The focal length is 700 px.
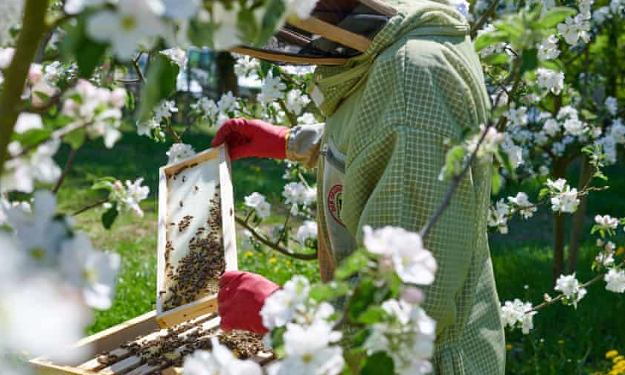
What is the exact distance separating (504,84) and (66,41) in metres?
0.64

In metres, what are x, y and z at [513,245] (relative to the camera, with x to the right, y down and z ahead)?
(1.87, 0.54, 6.50)

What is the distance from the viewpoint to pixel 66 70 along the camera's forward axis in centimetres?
204

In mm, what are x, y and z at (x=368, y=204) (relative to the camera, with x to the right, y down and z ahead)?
(120, 36, 1498)

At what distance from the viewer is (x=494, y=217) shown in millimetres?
3017

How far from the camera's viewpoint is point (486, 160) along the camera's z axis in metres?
1.50

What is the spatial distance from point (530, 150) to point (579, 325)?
1346 mm

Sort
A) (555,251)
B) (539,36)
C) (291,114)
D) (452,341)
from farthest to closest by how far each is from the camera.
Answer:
(555,251) > (291,114) > (452,341) > (539,36)

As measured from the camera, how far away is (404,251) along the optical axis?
876 mm

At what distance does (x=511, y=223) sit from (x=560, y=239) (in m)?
3.02

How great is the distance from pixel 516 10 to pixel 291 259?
2508 millimetres

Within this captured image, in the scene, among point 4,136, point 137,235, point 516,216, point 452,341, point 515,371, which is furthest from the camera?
point 516,216

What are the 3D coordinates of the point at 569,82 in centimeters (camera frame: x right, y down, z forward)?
(201, -82, 545)

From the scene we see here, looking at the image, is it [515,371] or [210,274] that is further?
[515,371]

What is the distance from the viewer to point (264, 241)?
10.5 feet

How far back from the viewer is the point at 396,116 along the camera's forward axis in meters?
1.51

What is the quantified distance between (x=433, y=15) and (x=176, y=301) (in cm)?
106

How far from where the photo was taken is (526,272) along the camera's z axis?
5.40 meters

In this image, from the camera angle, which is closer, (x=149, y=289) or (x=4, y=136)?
(x=4, y=136)

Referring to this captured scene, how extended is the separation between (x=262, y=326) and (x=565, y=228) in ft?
19.8

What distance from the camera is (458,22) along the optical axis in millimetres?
1730

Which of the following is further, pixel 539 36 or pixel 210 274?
pixel 210 274

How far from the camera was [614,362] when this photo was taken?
3988 millimetres
